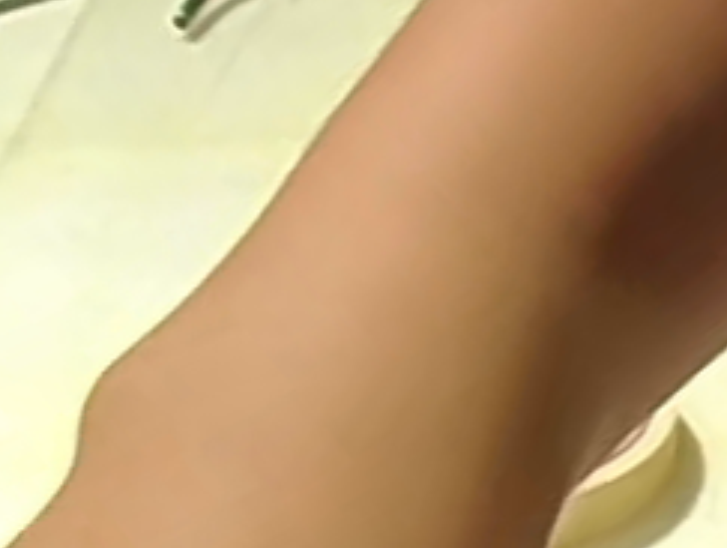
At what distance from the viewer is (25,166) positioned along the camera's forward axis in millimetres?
596

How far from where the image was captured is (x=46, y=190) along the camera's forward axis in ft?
1.898

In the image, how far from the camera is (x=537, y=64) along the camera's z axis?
231 mm

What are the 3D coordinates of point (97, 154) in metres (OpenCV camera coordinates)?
(-0.095, -0.043, 0.609)

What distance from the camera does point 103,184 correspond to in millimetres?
590

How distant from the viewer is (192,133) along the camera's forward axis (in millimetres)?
627

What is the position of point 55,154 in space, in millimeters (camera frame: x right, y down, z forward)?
(-109, -42, 605)

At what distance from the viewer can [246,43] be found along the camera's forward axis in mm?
705

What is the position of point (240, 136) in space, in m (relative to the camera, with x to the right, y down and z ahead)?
(-0.045, -0.050, 0.622)

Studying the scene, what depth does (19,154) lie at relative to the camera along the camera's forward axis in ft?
1.977

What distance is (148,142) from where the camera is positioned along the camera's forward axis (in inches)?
24.37

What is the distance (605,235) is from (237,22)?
1.732 feet

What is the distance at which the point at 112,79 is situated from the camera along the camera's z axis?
2.205ft
